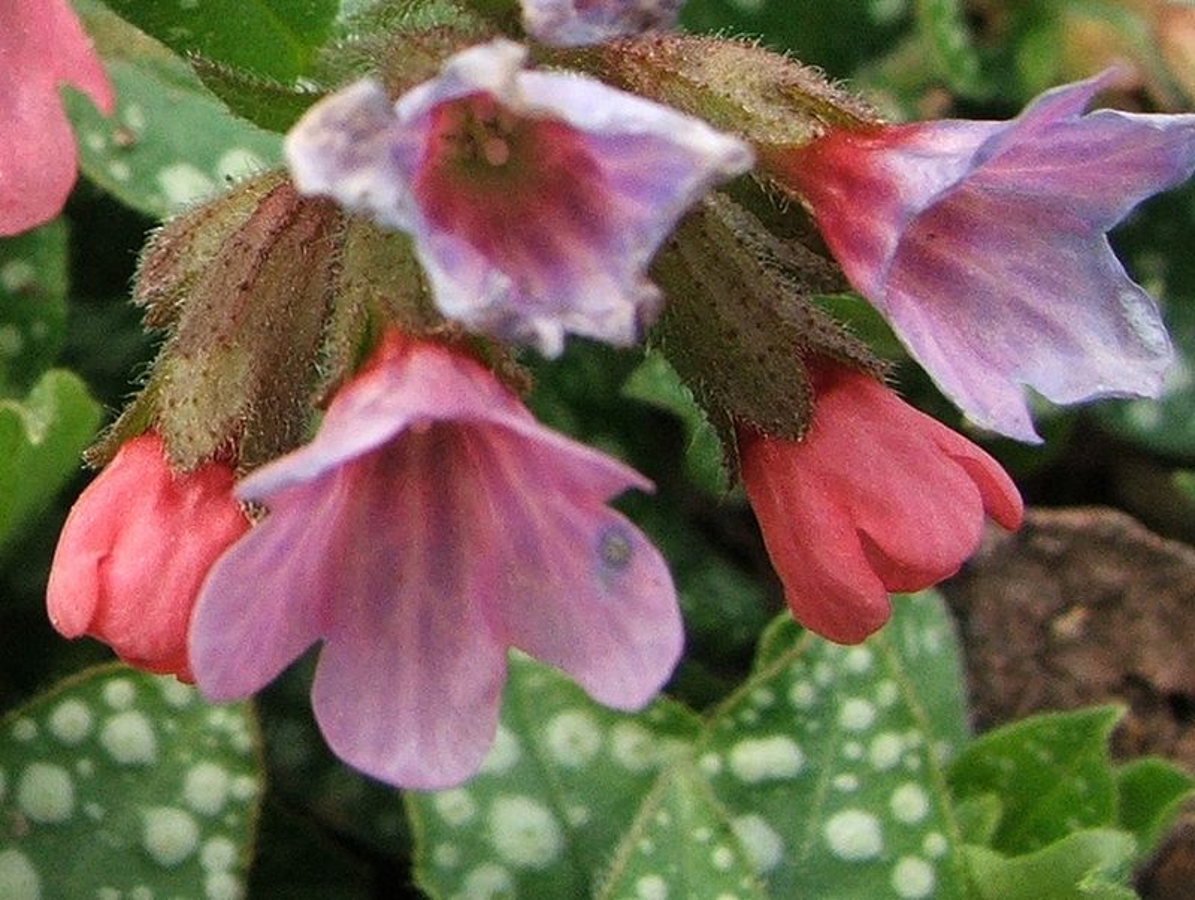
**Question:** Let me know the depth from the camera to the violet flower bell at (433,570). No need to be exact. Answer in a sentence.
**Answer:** In camera coordinates, the violet flower bell at (433,570) has a depth of 7 centimetres.

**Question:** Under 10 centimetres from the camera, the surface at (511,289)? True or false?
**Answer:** True

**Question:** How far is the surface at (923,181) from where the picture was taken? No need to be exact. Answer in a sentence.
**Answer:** The depth at the surface at (923,181) is 7 centimetres.

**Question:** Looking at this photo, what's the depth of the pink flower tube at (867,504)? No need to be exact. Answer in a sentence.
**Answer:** From where the picture was taken, the pink flower tube at (867,504) is about 8 centimetres away.

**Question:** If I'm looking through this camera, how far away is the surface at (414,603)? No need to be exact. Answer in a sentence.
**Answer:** Measured from the camera, the surface at (414,603) is 7 centimetres away.

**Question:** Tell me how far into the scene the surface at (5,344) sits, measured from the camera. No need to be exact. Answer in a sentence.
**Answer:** The range from the camera to the surface at (5,344) is 10 centimetres.

